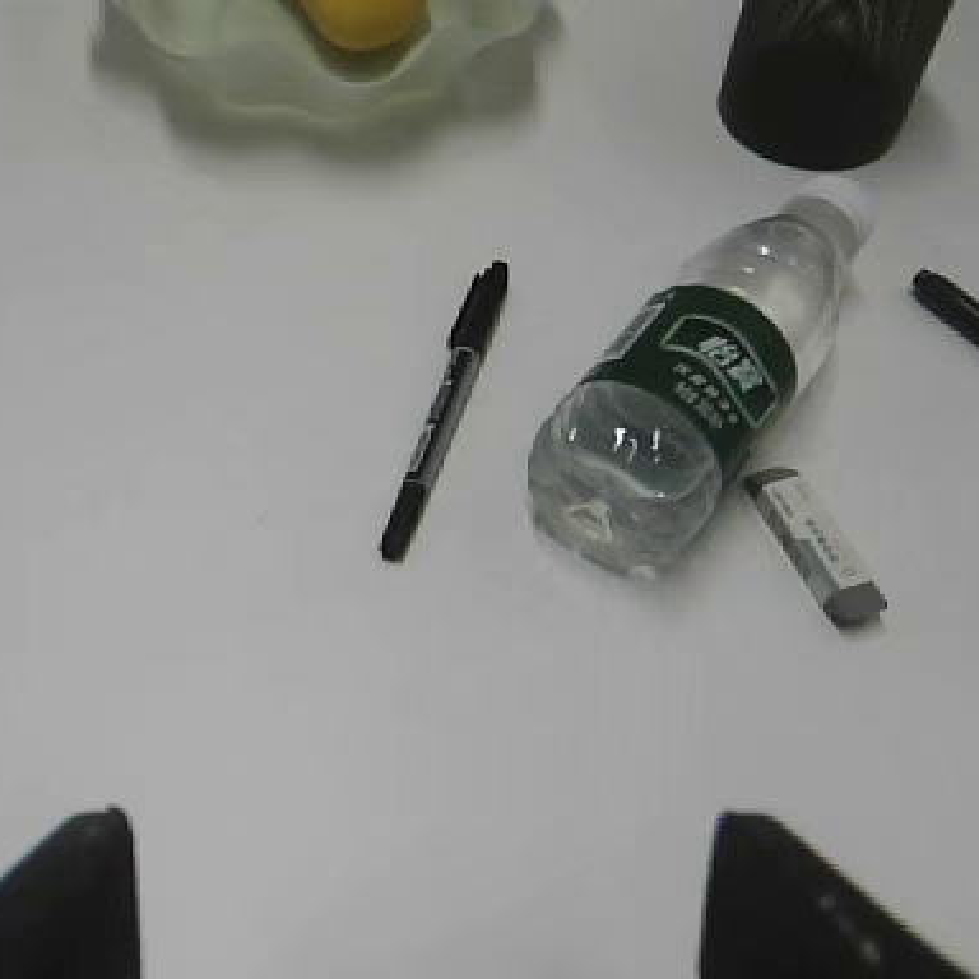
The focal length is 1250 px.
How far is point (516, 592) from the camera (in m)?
0.41
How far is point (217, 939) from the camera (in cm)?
33.9
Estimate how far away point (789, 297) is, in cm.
40.7
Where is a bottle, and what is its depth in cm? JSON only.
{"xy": [687, 396], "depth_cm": 37.9}
